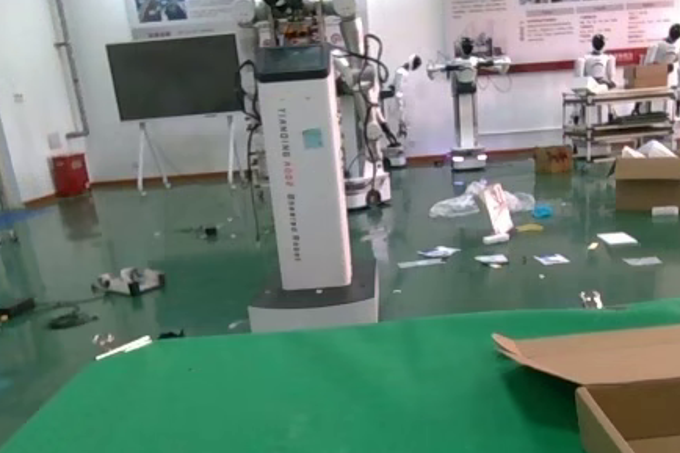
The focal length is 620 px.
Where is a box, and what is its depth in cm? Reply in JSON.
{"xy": [638, 77], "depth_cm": 558.1}
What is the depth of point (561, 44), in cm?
607.9
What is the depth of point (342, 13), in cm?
331.6
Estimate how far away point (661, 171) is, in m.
4.239
